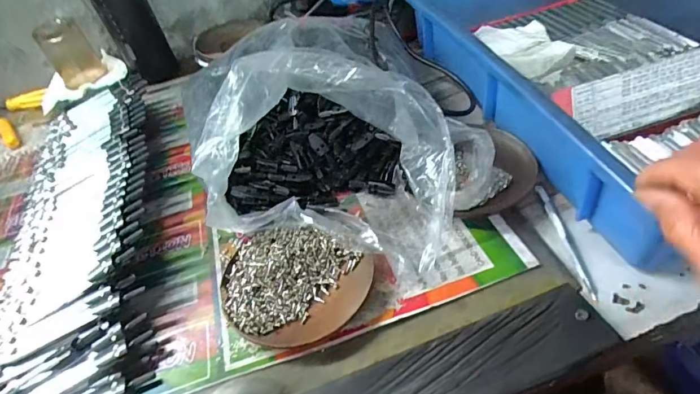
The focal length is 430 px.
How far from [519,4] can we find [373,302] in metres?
0.48

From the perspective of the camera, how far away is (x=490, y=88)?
0.41 metres

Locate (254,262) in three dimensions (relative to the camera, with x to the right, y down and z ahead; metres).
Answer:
(-0.073, 0.050, 0.326)

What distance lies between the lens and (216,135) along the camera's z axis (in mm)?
322

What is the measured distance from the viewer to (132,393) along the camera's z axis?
0.29 meters

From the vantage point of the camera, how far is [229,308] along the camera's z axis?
1.003 ft

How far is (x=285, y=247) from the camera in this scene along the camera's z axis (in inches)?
12.99

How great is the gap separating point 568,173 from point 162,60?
0.54 m

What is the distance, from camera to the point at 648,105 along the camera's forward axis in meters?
0.36

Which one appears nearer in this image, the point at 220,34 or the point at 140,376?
the point at 140,376

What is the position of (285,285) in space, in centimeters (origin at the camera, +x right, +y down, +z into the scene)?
(-4.8, 6.6, 31.8)

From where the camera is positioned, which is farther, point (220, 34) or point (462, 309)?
point (220, 34)

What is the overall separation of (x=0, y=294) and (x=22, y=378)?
0.10 meters

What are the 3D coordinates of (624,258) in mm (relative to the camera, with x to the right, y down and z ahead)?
(199, 45, 310)

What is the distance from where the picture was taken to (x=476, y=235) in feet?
1.13

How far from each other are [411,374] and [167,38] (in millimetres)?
571

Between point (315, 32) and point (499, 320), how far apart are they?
0.30 meters

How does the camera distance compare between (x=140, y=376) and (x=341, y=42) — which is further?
(x=341, y=42)

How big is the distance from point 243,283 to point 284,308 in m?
0.04

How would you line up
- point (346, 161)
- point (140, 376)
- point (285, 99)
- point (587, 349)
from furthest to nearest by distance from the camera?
point (285, 99)
point (346, 161)
point (140, 376)
point (587, 349)

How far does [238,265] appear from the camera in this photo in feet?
1.09

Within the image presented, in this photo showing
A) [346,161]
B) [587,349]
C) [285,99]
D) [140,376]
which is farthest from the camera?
[285,99]

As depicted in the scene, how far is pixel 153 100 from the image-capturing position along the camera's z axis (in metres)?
0.56
